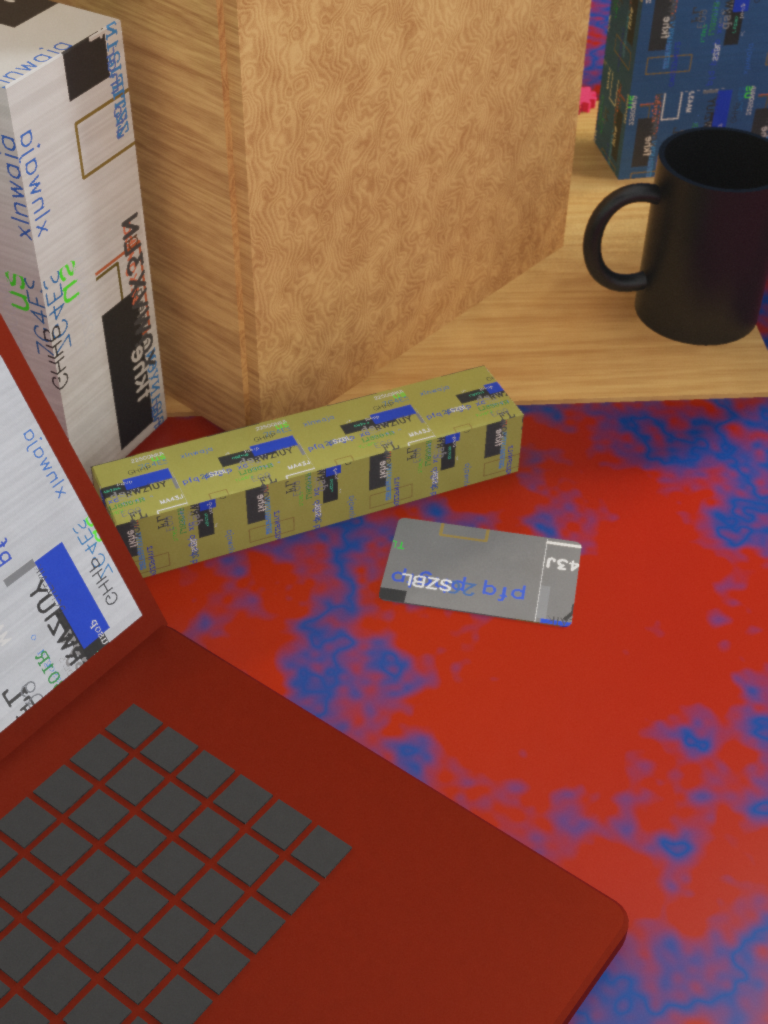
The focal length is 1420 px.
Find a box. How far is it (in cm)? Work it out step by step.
Position in the image: (309, 469)
Edge pixels: (113, 522), (522, 417)
Size in pixels = √((522 - 113)² + (522 - 417)²) = 422 px
Actual size ≈ 19.7 cm
Distance = focal length · actual size / size in pixels = 1420 · 19.7 / 422 = 66.3 cm
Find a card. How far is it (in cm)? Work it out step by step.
Position in the image: (482, 572)
Edge pixels: (388, 559), (575, 585)
Size in pixels = √((575 - 388)² + (585 - 559)²) = 189 px
Actual size ≈ 8.5 cm
Distance = focal length · actual size / size in pixels = 1420 · 8.5 / 189 = 63.9 cm
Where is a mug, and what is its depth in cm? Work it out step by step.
Position in the image: (696, 237)
Edge pixels: (675, 133), (675, 340)
Size in pixels = 340 - 133 = 207 px
Actual size ≈ 10.9 cm
Distance = focal length · actual size / size in pixels = 1420 · 10.9 / 207 = 74.8 cm
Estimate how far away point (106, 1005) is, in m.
0.473
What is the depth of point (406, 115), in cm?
66.4
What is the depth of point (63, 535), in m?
0.566
